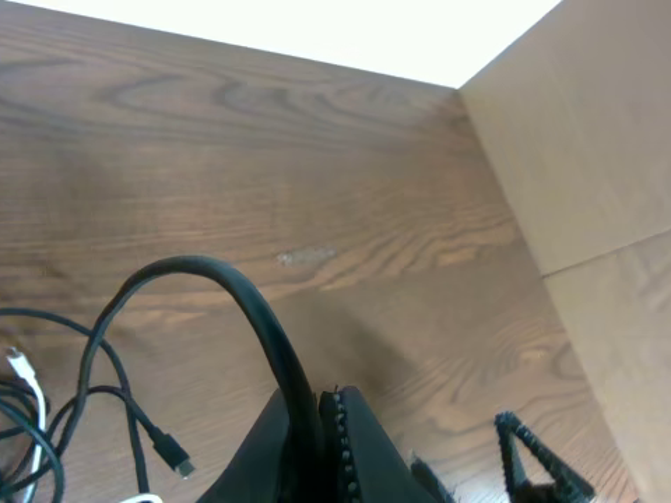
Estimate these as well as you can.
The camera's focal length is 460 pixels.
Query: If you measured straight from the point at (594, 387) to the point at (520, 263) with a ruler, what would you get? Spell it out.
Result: Twenty-five centimetres
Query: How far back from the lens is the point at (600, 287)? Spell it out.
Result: Seventy-seven centimetres
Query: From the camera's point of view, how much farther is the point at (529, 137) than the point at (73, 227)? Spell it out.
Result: Forty-four centimetres
